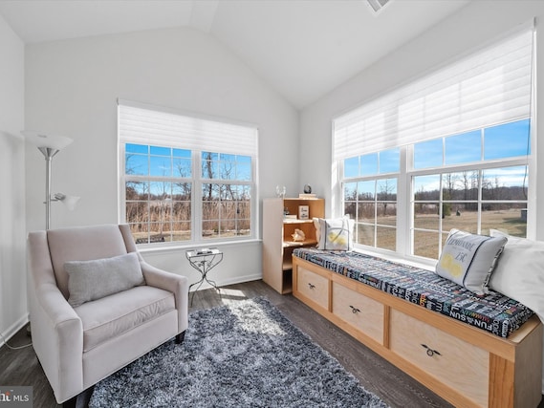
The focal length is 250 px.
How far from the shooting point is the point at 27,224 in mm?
2345

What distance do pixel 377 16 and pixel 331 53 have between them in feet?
2.03

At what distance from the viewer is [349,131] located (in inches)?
119

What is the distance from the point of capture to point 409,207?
2.43 m

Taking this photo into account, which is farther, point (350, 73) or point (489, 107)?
point (350, 73)

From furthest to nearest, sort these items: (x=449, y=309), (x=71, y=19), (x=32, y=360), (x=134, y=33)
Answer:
(x=134, y=33) → (x=71, y=19) → (x=32, y=360) → (x=449, y=309)

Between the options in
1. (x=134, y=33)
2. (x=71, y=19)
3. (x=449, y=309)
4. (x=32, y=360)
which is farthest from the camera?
(x=134, y=33)

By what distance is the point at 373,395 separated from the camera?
1.48 meters

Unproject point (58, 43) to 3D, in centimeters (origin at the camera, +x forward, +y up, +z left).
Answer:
(244, 158, 209)

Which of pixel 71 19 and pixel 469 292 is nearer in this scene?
pixel 469 292

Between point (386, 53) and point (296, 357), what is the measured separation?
115 inches

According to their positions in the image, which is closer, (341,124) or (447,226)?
(447,226)

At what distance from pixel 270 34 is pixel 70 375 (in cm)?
338

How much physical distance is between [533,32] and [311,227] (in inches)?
107

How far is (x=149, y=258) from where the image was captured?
2.87 metres

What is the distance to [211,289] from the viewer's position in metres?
3.15

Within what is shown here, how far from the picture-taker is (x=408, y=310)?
1677mm

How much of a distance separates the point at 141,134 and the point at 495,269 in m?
3.40

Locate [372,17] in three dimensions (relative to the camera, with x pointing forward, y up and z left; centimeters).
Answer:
(221, 167, -90)

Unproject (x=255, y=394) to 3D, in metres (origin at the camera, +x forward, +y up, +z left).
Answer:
(1.48, -1.14, 0.10)

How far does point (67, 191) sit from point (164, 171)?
958 millimetres

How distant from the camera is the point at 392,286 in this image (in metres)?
1.79

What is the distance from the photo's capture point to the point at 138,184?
2906 mm
